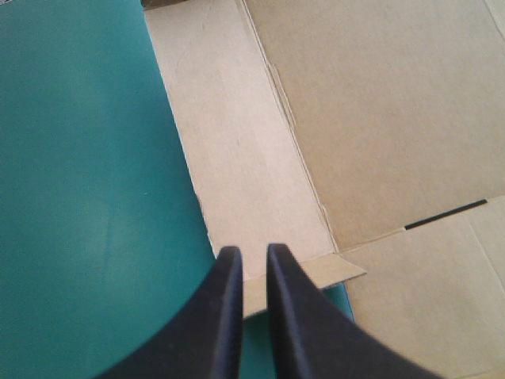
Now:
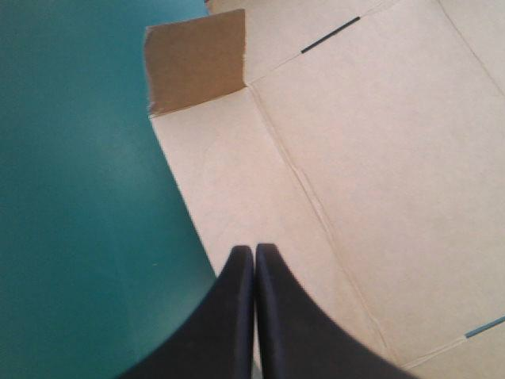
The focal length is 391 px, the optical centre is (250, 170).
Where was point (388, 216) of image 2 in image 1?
[370, 164]
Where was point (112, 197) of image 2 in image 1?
[120, 133]
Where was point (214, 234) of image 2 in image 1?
[208, 161]
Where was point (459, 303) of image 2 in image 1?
[432, 234]
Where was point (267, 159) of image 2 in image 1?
[268, 113]
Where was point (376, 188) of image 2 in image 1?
[362, 143]
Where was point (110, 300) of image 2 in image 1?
[90, 217]
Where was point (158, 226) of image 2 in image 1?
[156, 160]
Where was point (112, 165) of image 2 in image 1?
[128, 109]
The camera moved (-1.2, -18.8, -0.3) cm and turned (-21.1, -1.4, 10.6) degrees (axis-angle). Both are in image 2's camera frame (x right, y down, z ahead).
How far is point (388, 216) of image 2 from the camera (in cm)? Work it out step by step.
Match in image 1: (370, 164)
Lens distortion: small
Corrected for the turn = (370, 164) rotated by (21.1, 1.4, -10.6) degrees = (374, -14)
Parallax in y = -14 - 216 = -230 px
Pixels from centre = -14 - 170 = -184 px
Depth = (focal length * move down - pixels from centre * move ahead) / parallax = (391 * (-18.8) - (-184) * (-0.3)) / (-230) = (-7350.8 - 55.2) / (-230) = -7406 / (-230) = 32.2 cm
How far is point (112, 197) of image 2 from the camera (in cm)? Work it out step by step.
Match in image 1: (120, 133)
Lens distortion: small
Corrected for the turn = (120, 133) rotated by (21.1, 1.4, -10.6) degrees = (99, 5)
Parallax in y = 5 - 197 = -192 px
Pixels from centre = 5 - 170 = -165 px
Depth = (focal length * move down - pixels from centre * move ahead) / parallax = (391 * (-18.8) - (-165) * (-0.3)) / (-192) = (-7350.8 - 49.5) / (-192) = -7400.3 / (-192) = 38.5 cm
